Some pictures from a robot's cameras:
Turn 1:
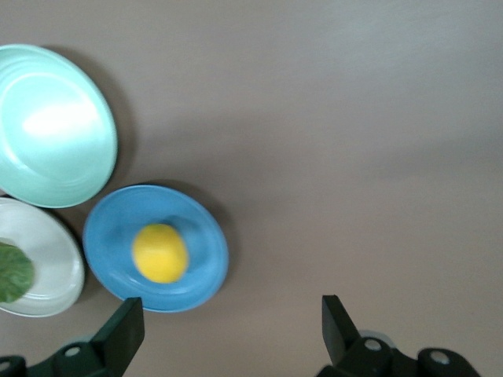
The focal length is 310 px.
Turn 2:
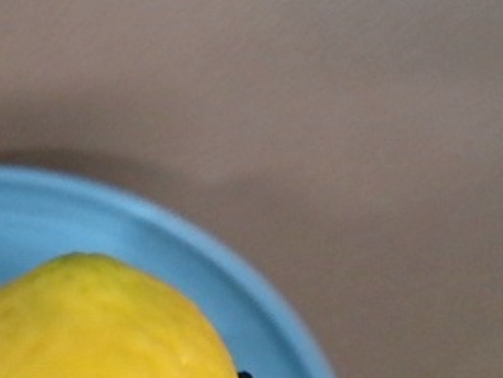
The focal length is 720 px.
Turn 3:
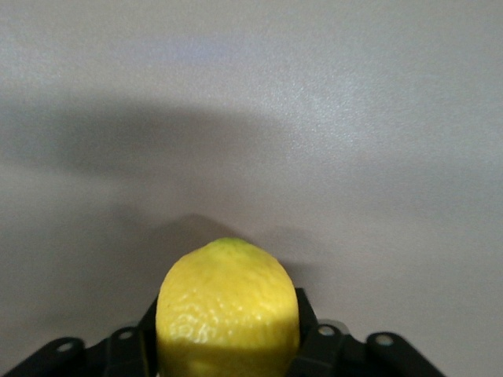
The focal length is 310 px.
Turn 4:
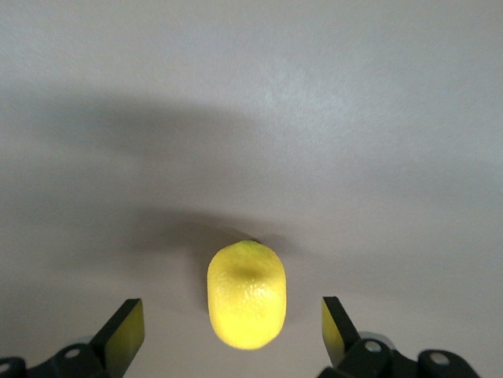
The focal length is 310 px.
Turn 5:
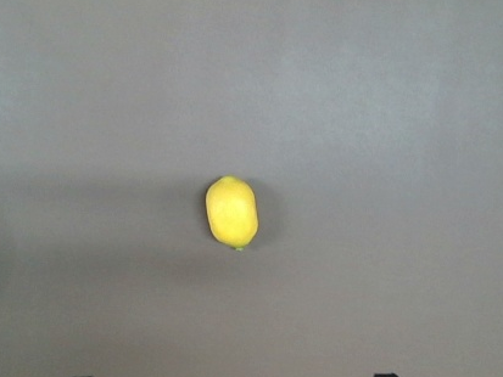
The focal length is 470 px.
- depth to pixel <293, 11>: 56 cm
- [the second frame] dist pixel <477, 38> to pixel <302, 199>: 6 cm
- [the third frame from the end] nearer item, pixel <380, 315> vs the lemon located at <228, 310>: The lemon located at <228, 310>
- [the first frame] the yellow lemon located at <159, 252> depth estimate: 37 cm
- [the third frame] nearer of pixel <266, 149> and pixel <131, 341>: Pixel <131, 341>
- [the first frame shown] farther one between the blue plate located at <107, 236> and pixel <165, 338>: Pixel <165, 338>
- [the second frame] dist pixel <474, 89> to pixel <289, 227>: 6 cm
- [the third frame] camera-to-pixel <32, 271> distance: 16 cm
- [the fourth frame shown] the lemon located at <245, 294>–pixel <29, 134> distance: 19 cm
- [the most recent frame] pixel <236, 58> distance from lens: 57 cm
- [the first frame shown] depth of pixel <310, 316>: 45 cm
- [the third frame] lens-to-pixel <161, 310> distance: 11 cm
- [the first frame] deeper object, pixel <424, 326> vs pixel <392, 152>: Pixel <424, 326>
